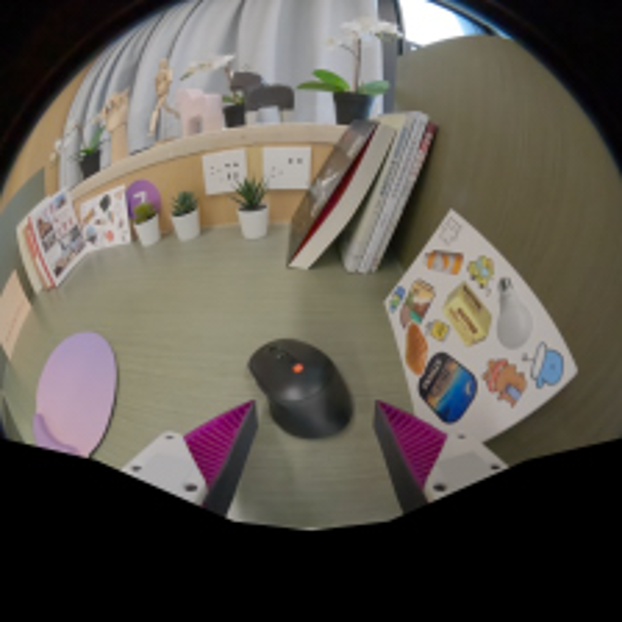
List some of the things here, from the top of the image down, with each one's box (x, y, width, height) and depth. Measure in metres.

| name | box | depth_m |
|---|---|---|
| book | [339, 111, 78, 161] | 0.334 |
| book | [358, 111, 70, 161] | 0.277 |
| book | [289, 119, 89, 142] | 0.302 |
| book | [289, 122, 108, 147] | 0.269 |
| book | [372, 122, 67, 150] | 0.203 |
| white wall socket | [264, 147, 47, 42] | 0.399 |
| white wall socket | [203, 150, 44, 44] | 0.391 |
| small potted succulent | [233, 178, 36, 61] | 0.396 |
| purple round card | [125, 180, 36, 39] | 0.397 |
| small potted succulent | [172, 192, 28, 50] | 0.399 |
| small potted succulent | [133, 203, 28, 44] | 0.403 |
| black computer mouse | [247, 339, 106, 100] | 0.182 |

